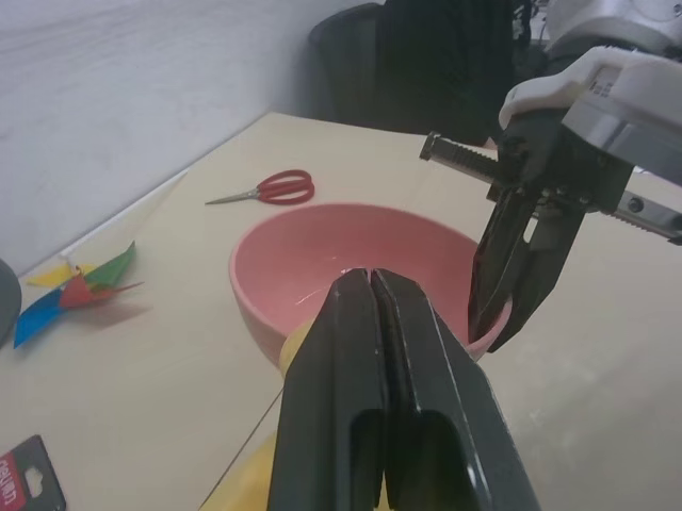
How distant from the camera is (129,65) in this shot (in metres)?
0.573

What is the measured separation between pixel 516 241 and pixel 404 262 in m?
0.087

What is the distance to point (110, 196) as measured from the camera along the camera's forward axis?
1.937 ft

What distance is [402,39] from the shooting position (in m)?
0.903

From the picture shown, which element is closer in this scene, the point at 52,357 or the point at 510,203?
the point at 510,203

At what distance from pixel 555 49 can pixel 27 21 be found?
0.545 meters

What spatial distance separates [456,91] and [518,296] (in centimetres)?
82.7

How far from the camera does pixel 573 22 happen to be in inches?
7.84

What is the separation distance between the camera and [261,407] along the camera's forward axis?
13.11 inches

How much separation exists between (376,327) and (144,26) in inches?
26.24

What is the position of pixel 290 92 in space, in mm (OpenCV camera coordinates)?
(-103, -337, 853)

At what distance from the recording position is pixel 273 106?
2.731 ft

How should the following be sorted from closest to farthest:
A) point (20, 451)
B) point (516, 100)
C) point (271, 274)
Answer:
point (516, 100), point (271, 274), point (20, 451)

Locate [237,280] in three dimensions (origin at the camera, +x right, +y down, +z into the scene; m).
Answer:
(-0.049, 0.011, 0.197)

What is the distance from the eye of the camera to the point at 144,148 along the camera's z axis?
0.620 metres

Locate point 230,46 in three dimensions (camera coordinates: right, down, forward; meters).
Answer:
(-0.189, -0.364, 0.716)

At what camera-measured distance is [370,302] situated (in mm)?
76

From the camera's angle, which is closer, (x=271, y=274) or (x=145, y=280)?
(x=271, y=274)

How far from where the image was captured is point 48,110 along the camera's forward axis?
1.645ft

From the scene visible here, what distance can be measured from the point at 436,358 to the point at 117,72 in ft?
2.121

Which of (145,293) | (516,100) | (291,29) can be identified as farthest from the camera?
(291,29)

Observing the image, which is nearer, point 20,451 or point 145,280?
point 20,451

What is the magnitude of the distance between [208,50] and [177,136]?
0.503 feet
